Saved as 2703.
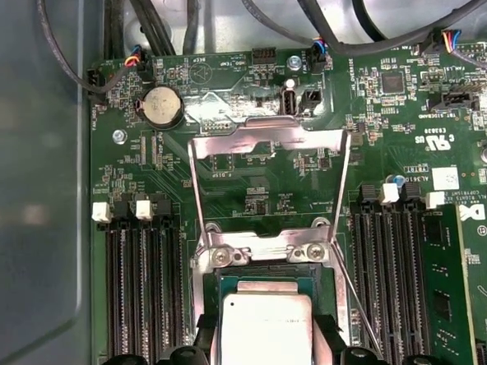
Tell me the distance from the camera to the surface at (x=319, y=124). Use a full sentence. The surface at (x=319, y=124) lies at roughly 6.8 inches from the camera.
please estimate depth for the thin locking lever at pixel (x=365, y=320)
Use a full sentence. Relative to the camera, the thin locking lever at pixel (x=365, y=320) sits at a depth of 6.2 inches.
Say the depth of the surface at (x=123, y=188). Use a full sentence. From the viewpoint of this photo, the surface at (x=123, y=188) is 6.6 inches away.
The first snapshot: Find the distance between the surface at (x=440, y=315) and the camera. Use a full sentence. The camera sees the surface at (x=440, y=315) at a depth of 5.7 inches.
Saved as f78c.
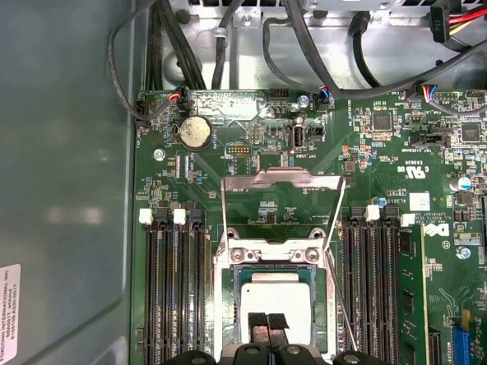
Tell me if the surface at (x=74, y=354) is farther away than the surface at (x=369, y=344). Nope.
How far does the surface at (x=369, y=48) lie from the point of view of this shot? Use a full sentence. Relative to the camera, the surface at (x=369, y=48) sits at a depth of 9.2 inches.
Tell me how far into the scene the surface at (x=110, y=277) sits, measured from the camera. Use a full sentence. The camera sees the surface at (x=110, y=277) at a depth of 7.1 inches.
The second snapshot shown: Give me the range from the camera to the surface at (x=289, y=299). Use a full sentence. In camera coordinates, the surface at (x=289, y=299) has a depth of 7.7 inches.
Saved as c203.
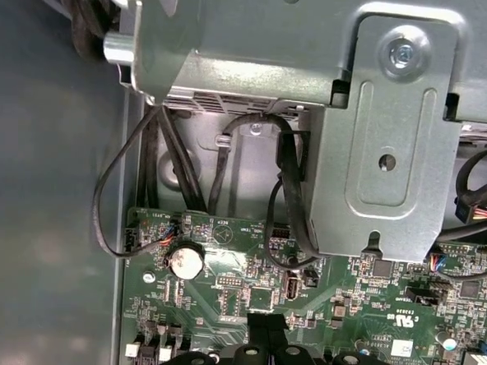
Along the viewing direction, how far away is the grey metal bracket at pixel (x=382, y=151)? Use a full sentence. Along the camera's viewing axis, the grey metal bracket at pixel (x=382, y=151) is 4.5 inches out.
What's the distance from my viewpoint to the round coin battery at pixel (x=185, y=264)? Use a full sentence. The depth of the round coin battery at pixel (x=185, y=264) is 7.8 inches.
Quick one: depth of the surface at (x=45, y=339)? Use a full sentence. The distance from the camera to the surface at (x=45, y=339) is 5.0 inches.
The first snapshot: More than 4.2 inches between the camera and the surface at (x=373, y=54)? Yep.
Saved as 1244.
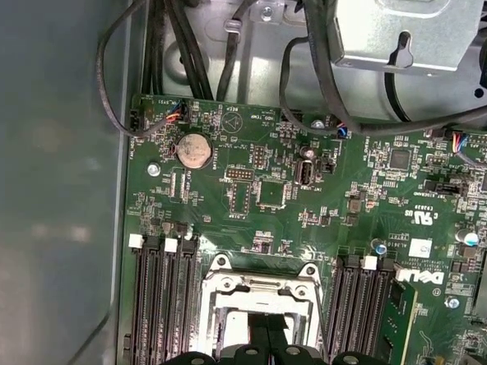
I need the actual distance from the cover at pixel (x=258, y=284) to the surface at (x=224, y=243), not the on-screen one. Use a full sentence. The segment joining the cover at pixel (x=258, y=284) and the surface at (x=224, y=243) has a length of 1.3 inches.
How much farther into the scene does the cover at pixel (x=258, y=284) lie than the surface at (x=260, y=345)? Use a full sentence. Taking the surface at (x=260, y=345) as the reference, the cover at pixel (x=258, y=284) is farther away by 3.5 inches.
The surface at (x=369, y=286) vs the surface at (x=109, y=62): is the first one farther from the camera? Yep.
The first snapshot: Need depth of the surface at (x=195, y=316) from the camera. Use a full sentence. The range from the camera to the surface at (x=195, y=316) is 6.3 inches.
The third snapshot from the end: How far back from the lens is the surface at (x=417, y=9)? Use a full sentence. From where the picture was taken, the surface at (x=417, y=9) is about 9.1 inches away.
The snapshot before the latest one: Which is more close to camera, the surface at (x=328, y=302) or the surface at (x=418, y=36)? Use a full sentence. Between the surface at (x=328, y=302) and the surface at (x=418, y=36), the lens is nearest to the surface at (x=418, y=36).
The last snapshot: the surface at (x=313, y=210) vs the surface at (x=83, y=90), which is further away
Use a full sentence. Comparing how far the surface at (x=313, y=210) and the surface at (x=83, y=90) are from the camera, the farther is the surface at (x=313, y=210).
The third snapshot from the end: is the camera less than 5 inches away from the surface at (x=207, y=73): Nope.
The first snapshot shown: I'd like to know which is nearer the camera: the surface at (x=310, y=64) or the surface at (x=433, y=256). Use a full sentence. From the camera's viewpoint, the closer of the surface at (x=310, y=64) and the surface at (x=433, y=256) is the surface at (x=433, y=256).
